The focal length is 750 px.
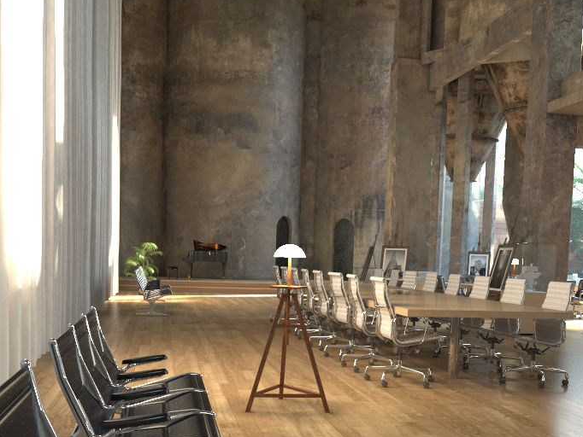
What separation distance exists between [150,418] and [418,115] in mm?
18305

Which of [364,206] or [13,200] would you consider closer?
[13,200]

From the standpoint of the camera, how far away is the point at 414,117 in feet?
67.1

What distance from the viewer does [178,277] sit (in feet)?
85.5

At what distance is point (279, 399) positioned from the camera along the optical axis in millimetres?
6127

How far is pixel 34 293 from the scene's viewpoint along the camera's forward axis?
22.8ft

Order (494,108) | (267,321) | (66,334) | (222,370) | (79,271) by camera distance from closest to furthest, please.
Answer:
(66,334), (222,370), (79,271), (267,321), (494,108)

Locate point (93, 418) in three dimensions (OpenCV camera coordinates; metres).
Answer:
(-0.85, 0.85, 3.14)

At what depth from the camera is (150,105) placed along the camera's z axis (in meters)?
26.6

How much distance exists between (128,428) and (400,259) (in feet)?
52.3

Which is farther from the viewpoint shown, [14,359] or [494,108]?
[494,108]

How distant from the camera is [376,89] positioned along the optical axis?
89.2 ft

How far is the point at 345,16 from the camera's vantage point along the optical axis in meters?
27.8

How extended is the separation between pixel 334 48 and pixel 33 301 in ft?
74.0

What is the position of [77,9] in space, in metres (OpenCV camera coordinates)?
(-2.81, -2.71, 10.38)

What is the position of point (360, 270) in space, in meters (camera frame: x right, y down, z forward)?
(2.47, 1.86, 26.93)

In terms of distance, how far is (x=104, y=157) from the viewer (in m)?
15.2

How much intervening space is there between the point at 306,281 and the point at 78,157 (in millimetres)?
3687

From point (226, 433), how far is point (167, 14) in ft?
81.1

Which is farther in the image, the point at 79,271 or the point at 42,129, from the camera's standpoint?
the point at 79,271

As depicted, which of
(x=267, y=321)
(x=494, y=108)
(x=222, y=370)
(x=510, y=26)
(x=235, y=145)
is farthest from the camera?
(x=235, y=145)

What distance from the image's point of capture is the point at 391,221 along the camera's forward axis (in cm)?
2021

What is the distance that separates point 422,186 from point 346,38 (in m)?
9.27
